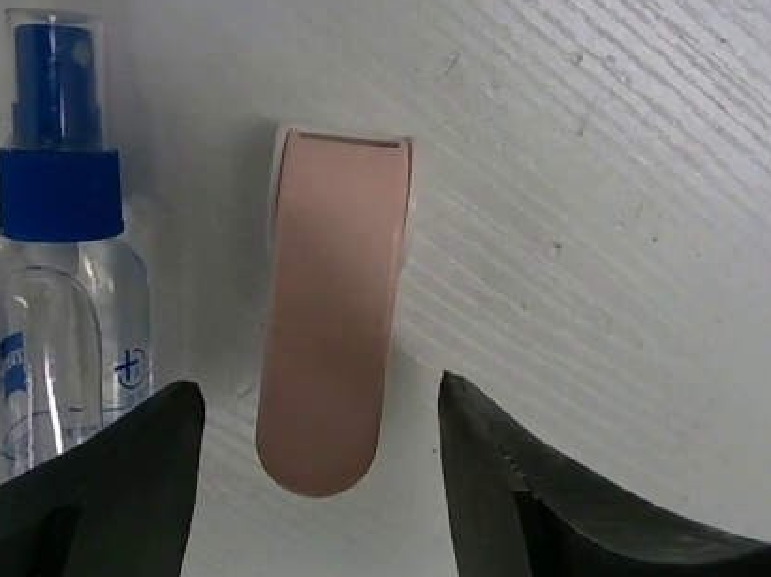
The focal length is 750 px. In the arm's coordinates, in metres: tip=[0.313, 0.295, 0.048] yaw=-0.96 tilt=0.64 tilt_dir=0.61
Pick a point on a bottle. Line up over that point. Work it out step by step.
Bottle: at (64, 279)
Spot straight below the gripper: (320, 394)
Offset right in the image ~ -0.049 m
Offset up in the image ~ 0.024 m
Image right, in the arm's axes = (cos(yaw), sin(yaw)) = (cos(-0.96), sin(-0.96)) = (0.574, -0.819)
Image up, in the arm's axes = (-sin(yaw), cos(yaw)) = (0.819, 0.574)
Move = offset right * image right + offset up * image up = -0.049 * (0.574, -0.819) + 0.024 * (0.819, 0.574) = (-0.008, 0.054) m
New position = tip + move = (0.313, 0.295) + (-0.008, 0.054) = (0.305, 0.349) m
Length of the move = sqrt((-0.008)**2 + 0.054**2) = 0.055 m
Already lined up (within 0.02 m)? 0.055 >= 0.02, so no
